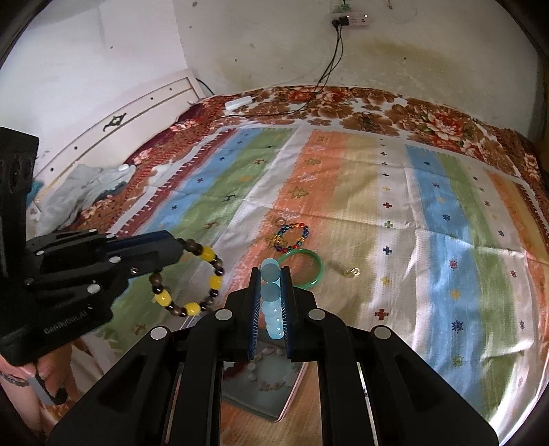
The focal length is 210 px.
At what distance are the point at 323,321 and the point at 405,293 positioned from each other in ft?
0.862

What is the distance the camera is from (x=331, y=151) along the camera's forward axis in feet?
1.829

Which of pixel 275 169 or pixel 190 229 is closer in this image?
pixel 190 229

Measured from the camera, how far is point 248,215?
16.48 inches

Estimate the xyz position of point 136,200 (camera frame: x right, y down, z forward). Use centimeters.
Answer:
(-41.0, -7.3, 53.2)

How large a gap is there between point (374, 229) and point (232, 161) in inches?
17.03

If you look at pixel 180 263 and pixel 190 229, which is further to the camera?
pixel 190 229

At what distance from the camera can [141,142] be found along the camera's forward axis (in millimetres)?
830

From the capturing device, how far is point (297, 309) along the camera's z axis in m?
0.085

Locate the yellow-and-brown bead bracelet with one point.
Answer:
(192, 274)

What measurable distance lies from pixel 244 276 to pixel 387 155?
50.3 cm

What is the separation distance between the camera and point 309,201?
0.427 m

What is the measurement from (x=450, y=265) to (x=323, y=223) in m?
0.257

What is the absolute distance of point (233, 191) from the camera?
0.481 metres

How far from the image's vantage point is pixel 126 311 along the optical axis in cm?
28.0

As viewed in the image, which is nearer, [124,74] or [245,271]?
[245,271]

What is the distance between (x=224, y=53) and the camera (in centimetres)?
87.8

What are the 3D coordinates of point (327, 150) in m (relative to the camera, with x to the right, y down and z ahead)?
(0.153, -0.214, 0.564)
